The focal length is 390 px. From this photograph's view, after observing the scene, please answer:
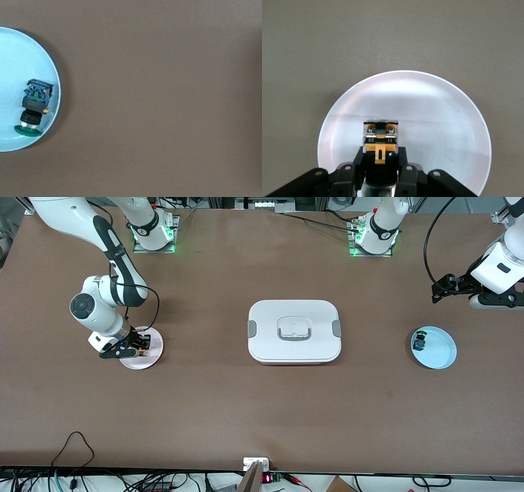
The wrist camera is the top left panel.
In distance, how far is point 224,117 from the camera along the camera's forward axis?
1.883ft

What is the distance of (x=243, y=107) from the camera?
1.869ft

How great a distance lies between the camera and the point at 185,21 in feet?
1.802

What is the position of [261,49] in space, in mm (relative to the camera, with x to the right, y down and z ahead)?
(186, -70, 552)

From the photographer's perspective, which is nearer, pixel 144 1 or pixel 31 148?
pixel 144 1

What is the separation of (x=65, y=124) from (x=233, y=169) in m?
0.259

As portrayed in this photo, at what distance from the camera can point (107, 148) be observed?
59.1 centimetres

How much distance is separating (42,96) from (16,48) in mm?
82

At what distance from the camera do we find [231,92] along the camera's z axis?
0.566 m

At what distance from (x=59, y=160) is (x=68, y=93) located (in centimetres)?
10.4

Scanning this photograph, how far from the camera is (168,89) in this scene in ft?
1.868

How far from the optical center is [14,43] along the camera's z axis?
0.564 meters

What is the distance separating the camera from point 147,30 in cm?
55.4

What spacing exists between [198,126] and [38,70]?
0.249 m

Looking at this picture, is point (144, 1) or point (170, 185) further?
point (170, 185)

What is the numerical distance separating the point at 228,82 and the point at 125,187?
8.69 inches

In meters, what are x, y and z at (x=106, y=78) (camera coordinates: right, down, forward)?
(-0.037, -0.029, 0.571)

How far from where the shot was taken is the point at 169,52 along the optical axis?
0.559 metres

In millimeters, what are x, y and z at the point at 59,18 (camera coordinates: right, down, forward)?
(-103, -116, 556)

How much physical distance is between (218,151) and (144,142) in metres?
0.111
